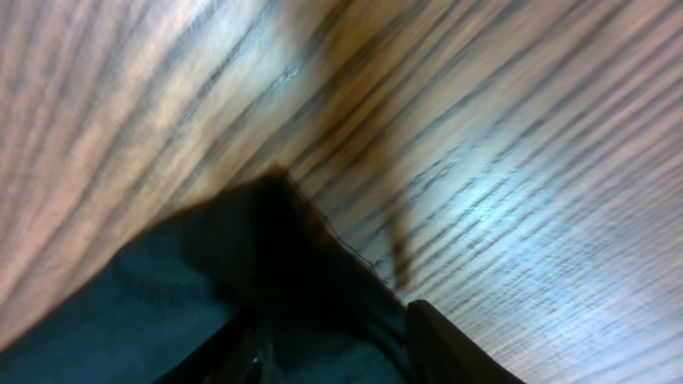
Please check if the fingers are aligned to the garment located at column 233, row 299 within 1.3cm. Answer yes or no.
no
